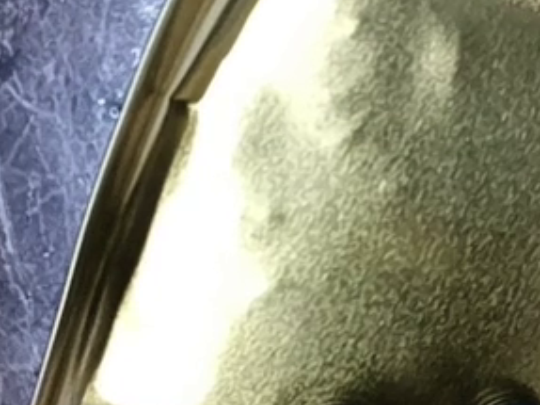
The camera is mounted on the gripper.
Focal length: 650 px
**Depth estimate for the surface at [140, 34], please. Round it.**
0.11 metres.

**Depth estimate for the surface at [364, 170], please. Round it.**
0.10 metres.

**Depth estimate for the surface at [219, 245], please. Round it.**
0.11 metres.

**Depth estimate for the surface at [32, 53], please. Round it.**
0.11 metres.

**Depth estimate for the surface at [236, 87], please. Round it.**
0.10 metres.

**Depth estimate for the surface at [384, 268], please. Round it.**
0.10 metres.

